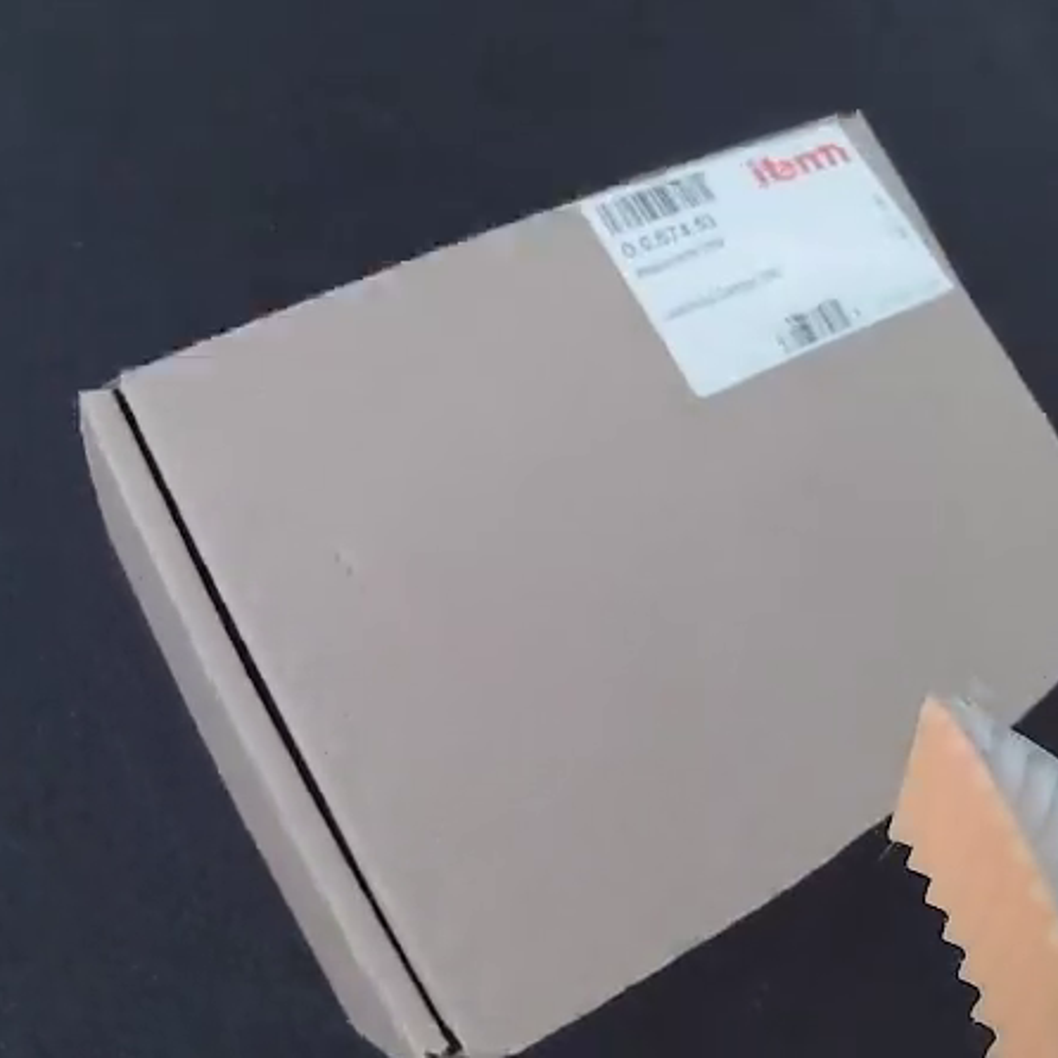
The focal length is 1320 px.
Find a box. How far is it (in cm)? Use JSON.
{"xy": [601, 608], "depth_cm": 21.8}
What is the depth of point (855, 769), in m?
0.218
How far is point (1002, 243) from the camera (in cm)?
38.5
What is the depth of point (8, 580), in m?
0.295
